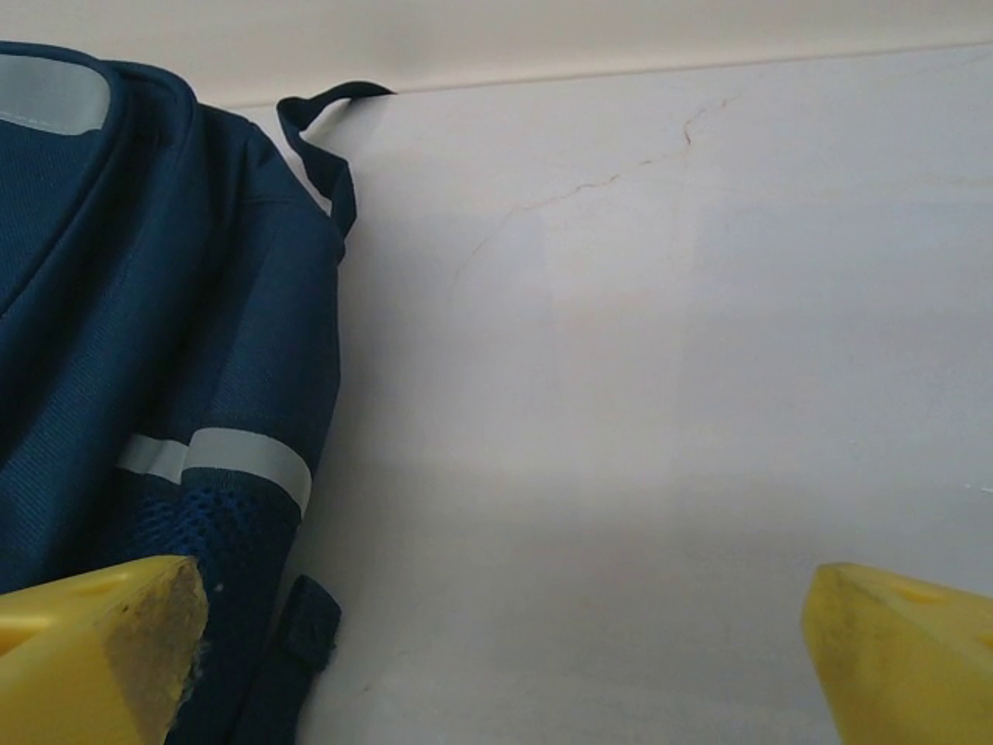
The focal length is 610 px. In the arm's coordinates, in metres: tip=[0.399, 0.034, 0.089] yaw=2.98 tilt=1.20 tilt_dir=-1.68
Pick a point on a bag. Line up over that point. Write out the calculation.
Bag: pixel (171, 259)
Where the gripper would land: (545, 713)
Offset right in the image: about -0.093 m
Offset up in the image: about 0.100 m
Image right, in the arm's axes = (cos(yaw), sin(yaw)) = (cos(2.98), sin(2.98)) = (-0.987, 0.161)
Image up, in the arm's axes = (-sin(yaw), cos(yaw)) = (-0.161, -0.987)
Move = offset right * image right + offset up * image up = -0.093 * (-0.987, 0.161) + 0.100 * (-0.161, -0.987) = (0.076, -0.114) m
Goal = tip + move = (0.399, 0.034) + (0.076, -0.114) = (0.475, -0.080) m
Length of the move = sqrt(0.076^2 + (-0.114)^2) = 0.137 m
Lined up to begin with (within 0.02 m)? 0.137 >= 0.02, so no
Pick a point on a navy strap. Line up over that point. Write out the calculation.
Navy strap: pixel (326, 169)
Where the gripper would land: (545, 713)
Offset right in the image: about -0.097 m
Offset up in the image: about 0.247 m
Image right, in the arm's axes = (cos(yaw), sin(yaw)) = (cos(2.98), sin(2.98)) = (-0.987, 0.161)
Image up, in the arm's axes = (-sin(yaw), cos(yaw)) = (-0.161, -0.987)
Move = offset right * image right + offset up * image up = -0.097 * (-0.987, 0.161) + 0.247 * (-0.161, -0.987) = (0.056, -0.259) m
Goal = tip + move = (0.399, 0.034) + (0.056, -0.259) = (0.455, -0.225) m
Length of the move = sqrt(0.056^2 + (-0.259)^2) = 0.265 m
Lined up to begin with (within 0.02 m)? 0.265 >= 0.02, so no
